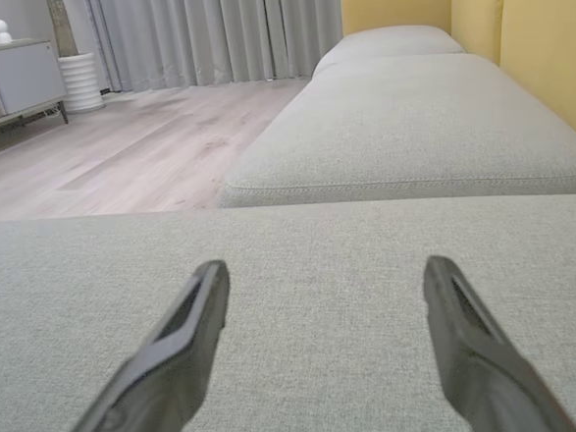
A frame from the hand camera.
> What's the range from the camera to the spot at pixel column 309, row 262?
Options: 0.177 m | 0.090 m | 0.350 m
0.350 m
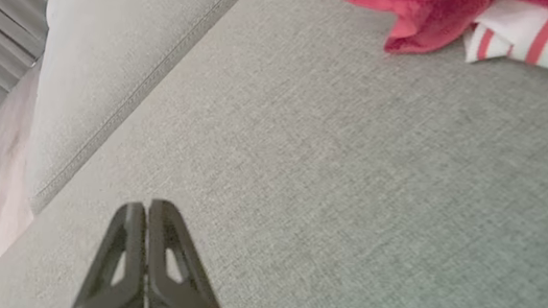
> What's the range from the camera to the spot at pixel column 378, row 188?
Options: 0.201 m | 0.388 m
0.201 m
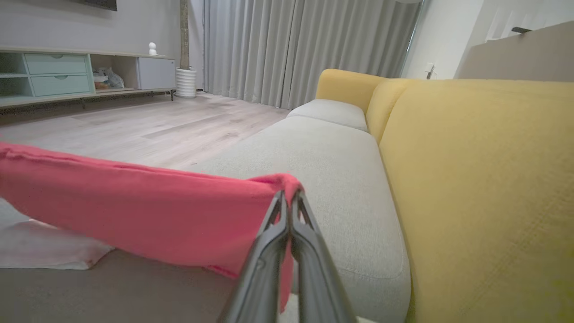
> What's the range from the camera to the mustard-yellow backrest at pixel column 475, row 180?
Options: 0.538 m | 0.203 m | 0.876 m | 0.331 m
0.331 m
